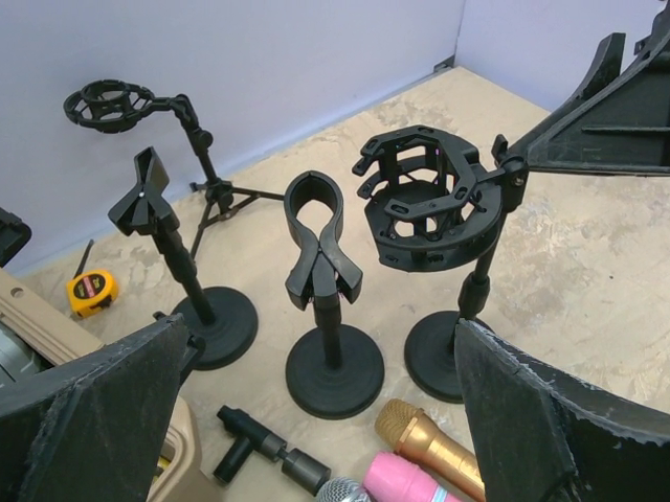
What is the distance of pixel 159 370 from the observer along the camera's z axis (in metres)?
0.124

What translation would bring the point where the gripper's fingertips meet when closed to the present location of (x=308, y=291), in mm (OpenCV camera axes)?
(-14, 2, 164)

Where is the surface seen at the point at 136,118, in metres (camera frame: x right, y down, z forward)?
(-0.229, -0.152, 0.522)

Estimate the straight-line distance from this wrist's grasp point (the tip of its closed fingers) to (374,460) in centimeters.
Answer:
30.7

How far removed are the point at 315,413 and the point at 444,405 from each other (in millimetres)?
136

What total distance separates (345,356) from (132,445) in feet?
1.303

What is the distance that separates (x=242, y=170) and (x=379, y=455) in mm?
495

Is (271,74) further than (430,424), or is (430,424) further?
(271,74)

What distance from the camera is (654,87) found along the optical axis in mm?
247

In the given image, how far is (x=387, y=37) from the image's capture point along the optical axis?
0.799 m

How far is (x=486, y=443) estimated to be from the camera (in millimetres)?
112

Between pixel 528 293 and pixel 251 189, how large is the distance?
0.426 metres

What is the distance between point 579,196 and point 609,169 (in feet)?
1.464

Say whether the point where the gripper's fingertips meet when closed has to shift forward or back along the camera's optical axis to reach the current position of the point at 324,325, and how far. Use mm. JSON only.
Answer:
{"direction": "forward", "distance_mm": 252}

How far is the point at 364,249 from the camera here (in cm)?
61.5

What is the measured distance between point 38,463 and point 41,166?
617 millimetres

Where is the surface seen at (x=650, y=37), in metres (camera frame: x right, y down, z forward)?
(0.180, -0.122, 0.251)

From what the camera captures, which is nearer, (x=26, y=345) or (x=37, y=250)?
(x=26, y=345)

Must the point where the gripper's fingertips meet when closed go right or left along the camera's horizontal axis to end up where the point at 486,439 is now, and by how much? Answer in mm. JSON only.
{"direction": "right", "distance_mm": 43}

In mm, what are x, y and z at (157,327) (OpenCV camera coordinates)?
(-50, 22, 127)

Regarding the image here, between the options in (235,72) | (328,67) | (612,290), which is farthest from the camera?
(328,67)

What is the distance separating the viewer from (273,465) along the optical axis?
0.441m

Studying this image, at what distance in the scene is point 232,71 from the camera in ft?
2.158

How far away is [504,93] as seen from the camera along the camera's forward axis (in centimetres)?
83.7

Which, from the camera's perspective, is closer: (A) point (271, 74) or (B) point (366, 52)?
(A) point (271, 74)

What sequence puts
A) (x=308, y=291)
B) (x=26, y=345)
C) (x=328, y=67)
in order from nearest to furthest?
(x=308, y=291) → (x=26, y=345) → (x=328, y=67)

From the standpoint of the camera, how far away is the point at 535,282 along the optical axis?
56.2 cm
